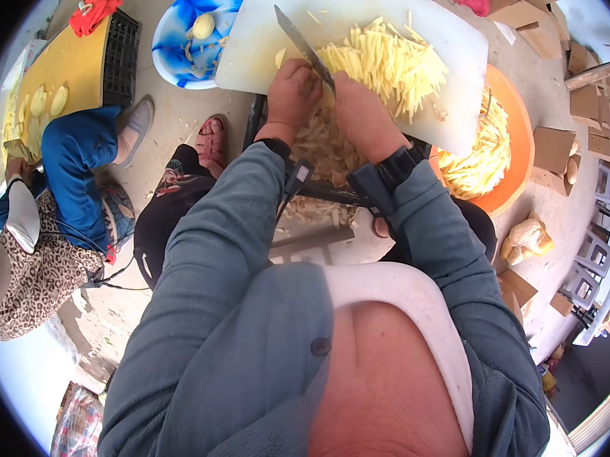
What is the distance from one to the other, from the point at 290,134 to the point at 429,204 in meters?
0.232

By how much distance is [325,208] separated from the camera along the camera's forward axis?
0.729 m

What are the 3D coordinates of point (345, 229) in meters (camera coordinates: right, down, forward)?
(0.133, 0.003, 0.764)

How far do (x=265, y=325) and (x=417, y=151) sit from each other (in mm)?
264

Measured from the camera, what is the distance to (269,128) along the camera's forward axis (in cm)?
33.8

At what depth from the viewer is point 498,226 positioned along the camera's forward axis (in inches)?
32.39

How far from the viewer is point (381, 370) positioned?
157 millimetres

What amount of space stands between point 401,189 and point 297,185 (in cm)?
15.5

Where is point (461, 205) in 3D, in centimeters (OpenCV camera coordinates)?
(24.7, -3.5, 30.9)

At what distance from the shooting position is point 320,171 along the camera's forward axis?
532mm

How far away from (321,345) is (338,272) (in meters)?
0.085

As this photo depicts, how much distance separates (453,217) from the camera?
24.7 centimetres

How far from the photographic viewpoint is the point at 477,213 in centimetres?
30.6

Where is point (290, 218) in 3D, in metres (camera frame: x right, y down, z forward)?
(-0.047, -0.031, 0.737)

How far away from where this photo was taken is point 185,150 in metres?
0.426

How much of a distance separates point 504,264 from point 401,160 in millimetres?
1197

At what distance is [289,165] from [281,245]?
0.443 m

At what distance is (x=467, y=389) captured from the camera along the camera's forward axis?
0.377 ft
